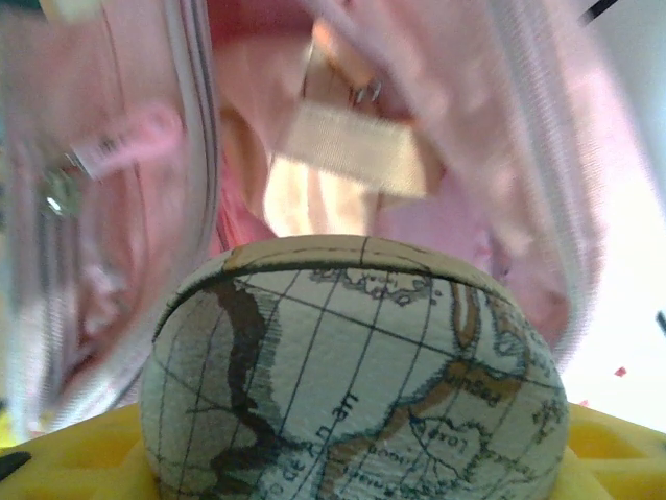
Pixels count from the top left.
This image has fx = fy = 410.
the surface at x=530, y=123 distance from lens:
5 inches
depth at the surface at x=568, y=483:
2 inches
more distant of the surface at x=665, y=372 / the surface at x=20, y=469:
the surface at x=665, y=372
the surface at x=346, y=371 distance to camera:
2 inches
